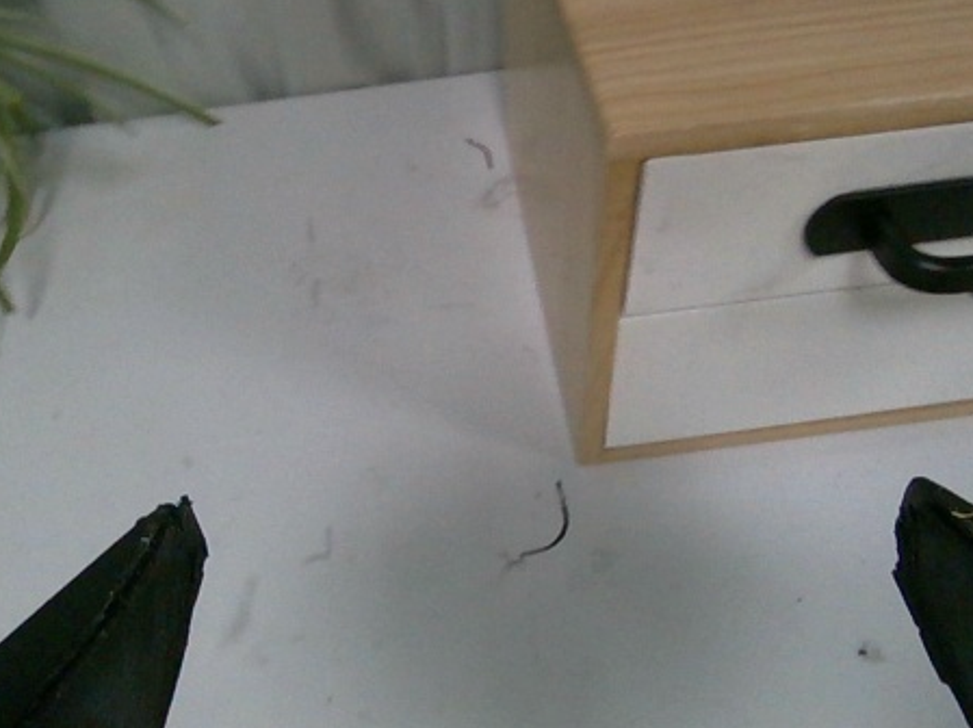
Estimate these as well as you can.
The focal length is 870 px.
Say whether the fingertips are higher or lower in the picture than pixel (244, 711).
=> Higher
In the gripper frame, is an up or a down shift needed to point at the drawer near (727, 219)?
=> Down
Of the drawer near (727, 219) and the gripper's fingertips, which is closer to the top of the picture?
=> The drawer near (727, 219)
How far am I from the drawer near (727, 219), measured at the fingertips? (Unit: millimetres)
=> About 196 millimeters
